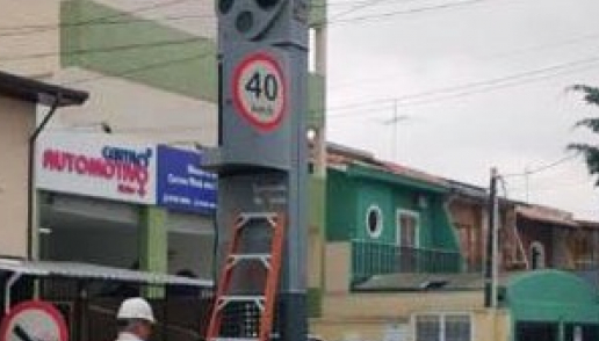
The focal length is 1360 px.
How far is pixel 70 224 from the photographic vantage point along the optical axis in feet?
86.7

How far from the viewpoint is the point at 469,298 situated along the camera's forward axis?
111ft

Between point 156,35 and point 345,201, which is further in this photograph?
point 345,201

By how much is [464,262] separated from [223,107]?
34327mm

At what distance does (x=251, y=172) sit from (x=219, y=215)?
413 millimetres

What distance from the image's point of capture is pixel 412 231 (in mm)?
40859

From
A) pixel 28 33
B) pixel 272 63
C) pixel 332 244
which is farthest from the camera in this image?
pixel 332 244

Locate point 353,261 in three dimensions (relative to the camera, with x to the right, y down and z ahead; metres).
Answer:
(1.47, 2.48, 37.12)

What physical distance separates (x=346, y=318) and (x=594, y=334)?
26.5ft

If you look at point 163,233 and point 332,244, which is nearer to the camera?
point 163,233

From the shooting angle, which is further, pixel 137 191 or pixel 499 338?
pixel 499 338

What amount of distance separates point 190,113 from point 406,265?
10741mm

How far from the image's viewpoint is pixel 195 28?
32.3 metres

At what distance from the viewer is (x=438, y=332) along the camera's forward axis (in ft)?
112

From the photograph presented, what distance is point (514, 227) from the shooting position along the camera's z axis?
147 feet

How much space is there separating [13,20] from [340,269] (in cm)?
1186

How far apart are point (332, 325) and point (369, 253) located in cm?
286

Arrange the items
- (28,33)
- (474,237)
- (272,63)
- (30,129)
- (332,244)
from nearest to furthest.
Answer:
(272,63), (30,129), (28,33), (332,244), (474,237)

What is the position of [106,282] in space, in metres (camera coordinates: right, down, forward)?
(-2.90, 1.68, 20.22)

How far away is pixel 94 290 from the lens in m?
24.9

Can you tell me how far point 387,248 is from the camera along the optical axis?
127 feet

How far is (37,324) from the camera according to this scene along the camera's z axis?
786 cm

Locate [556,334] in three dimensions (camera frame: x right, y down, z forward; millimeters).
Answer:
(6829, 4378, 36491)
